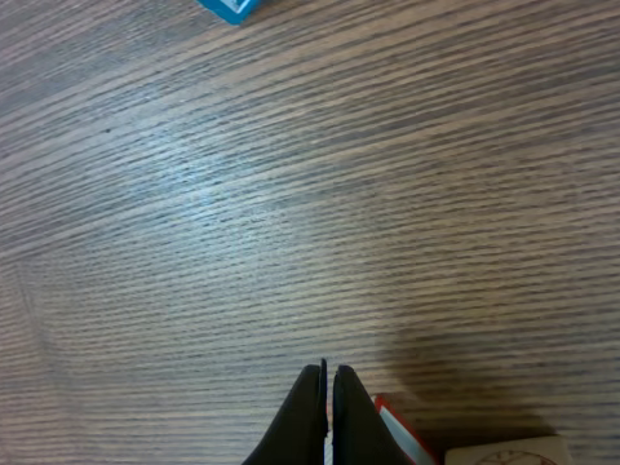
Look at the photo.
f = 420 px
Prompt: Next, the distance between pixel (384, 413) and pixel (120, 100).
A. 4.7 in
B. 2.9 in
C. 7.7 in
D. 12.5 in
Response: A. 4.7 in

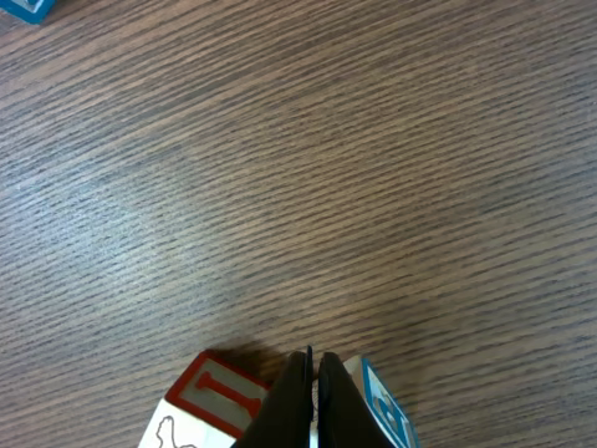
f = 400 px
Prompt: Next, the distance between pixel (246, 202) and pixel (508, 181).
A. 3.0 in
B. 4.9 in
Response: A. 3.0 in

